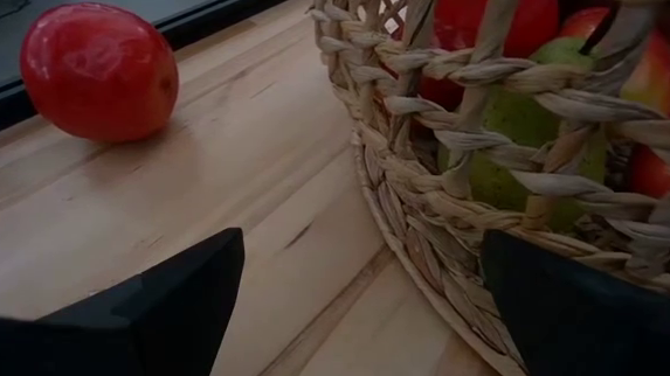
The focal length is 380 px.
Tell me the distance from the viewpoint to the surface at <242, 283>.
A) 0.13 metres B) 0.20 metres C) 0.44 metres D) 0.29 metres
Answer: B
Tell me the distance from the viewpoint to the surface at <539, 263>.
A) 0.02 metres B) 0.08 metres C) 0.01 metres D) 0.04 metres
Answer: B
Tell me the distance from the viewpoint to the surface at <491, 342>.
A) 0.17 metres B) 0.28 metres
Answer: A
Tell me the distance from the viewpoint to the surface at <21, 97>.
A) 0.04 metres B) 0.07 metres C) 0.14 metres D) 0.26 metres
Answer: D
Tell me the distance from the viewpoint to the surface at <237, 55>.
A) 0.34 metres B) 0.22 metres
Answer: A
